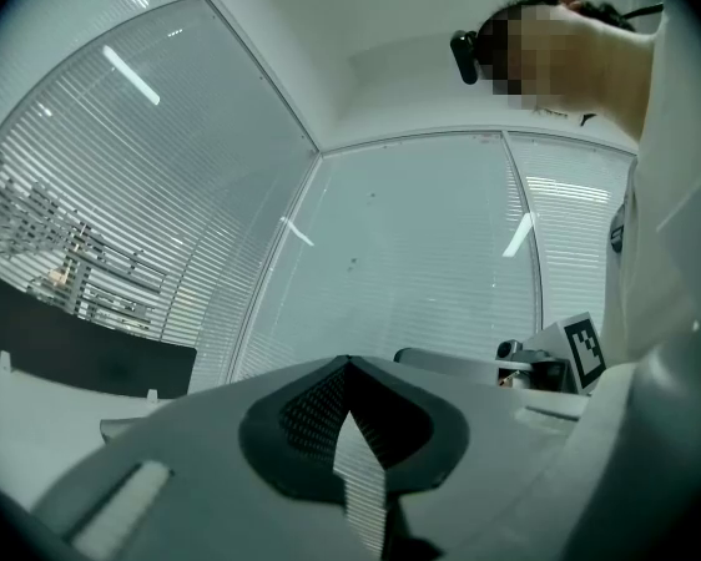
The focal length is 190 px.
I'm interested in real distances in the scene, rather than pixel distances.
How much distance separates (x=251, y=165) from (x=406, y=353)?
1.006 m

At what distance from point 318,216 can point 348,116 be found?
3.314 ft

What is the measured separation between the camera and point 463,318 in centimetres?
53.5

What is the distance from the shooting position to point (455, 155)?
0.722 metres

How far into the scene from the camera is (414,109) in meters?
0.941

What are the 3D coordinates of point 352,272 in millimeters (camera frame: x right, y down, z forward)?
(7, -32, 747)

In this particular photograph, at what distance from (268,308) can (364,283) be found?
1.641ft

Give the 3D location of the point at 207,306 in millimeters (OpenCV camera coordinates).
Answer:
(-620, 120, 706)

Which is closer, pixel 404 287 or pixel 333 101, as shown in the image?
pixel 404 287

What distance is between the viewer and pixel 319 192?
39.96 inches

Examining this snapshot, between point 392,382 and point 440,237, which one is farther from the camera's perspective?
point 440,237

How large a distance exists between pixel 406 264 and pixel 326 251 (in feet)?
1.204

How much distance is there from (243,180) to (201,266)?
0.436 metres

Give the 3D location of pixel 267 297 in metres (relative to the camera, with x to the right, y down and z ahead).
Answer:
(-0.418, 0.089, 0.906)

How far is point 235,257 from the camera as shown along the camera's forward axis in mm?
791

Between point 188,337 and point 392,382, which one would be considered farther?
point 188,337

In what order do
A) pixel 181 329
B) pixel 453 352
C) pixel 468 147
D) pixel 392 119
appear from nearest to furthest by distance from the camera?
1. pixel 453 352
2. pixel 181 329
3. pixel 468 147
4. pixel 392 119

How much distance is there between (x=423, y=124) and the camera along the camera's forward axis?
0.863 metres

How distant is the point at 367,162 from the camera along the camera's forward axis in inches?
37.20

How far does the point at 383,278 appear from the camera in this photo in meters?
0.684

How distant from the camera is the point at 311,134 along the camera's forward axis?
99.7 cm

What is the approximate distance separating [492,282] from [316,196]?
0.960m

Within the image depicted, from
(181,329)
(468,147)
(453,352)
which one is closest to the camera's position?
(453,352)
